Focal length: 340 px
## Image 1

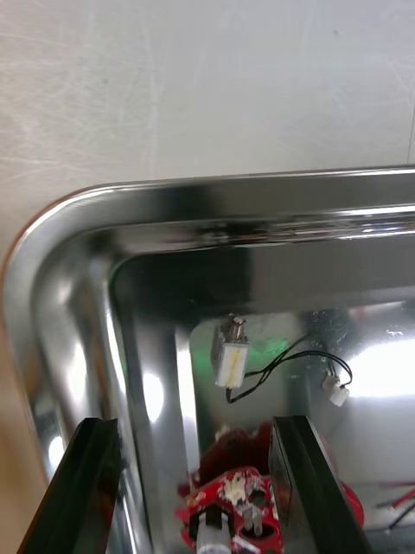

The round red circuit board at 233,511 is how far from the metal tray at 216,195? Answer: ~15.4 centimeters
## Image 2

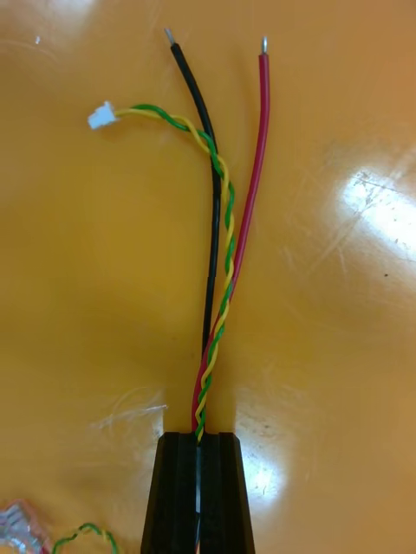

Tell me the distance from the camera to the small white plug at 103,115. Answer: ~7.9 centimeters
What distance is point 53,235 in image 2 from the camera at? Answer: ~8.9 centimeters
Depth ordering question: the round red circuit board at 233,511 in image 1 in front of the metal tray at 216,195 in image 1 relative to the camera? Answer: no
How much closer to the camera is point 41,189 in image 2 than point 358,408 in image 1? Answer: 7.7 centimeters
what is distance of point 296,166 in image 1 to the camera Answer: ~12.4 centimeters
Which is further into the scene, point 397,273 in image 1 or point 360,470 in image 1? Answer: point 360,470 in image 1
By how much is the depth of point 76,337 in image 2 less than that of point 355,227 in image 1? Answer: 3.2 centimeters
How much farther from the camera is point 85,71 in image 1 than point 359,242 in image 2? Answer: 2.1 centimeters
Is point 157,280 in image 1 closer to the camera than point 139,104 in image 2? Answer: no
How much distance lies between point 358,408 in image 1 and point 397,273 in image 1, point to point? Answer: ~6.9 centimeters
